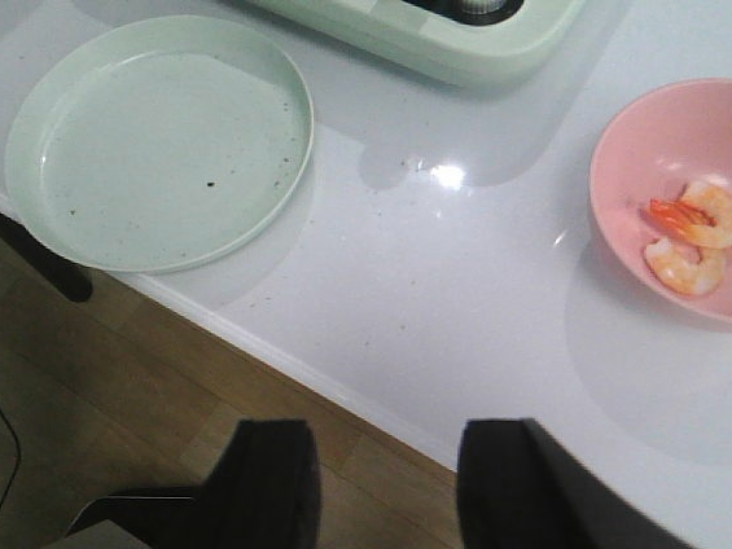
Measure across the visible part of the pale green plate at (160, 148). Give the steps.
True size ≈ 18.3 cm
Edges: (8, 143), (310, 143)
Size in pixels = 310 − 8 = 302 px
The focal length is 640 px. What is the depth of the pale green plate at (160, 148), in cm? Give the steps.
Distance = focal length × true size / size in pixels = 640 × 18.3 / 302 = 38.8 cm
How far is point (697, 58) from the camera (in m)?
0.406
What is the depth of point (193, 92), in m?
0.418
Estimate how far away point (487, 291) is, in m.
0.354
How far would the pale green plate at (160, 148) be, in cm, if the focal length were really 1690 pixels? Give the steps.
Distance = focal length × true size / size in pixels = 1690 × 18.3 / 302 = 102.4 cm
